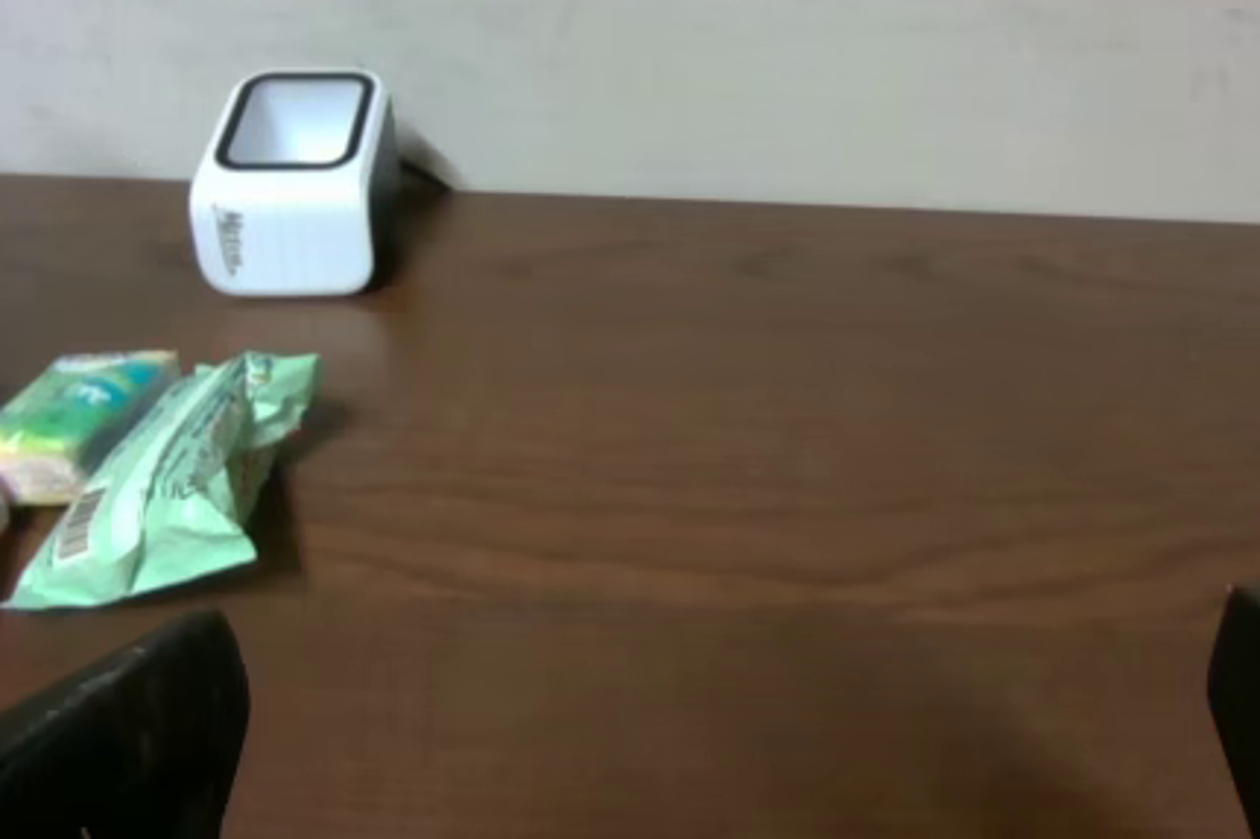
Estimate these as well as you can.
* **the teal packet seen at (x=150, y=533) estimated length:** 0.105 meters.
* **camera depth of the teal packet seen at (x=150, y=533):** 0.298 meters.
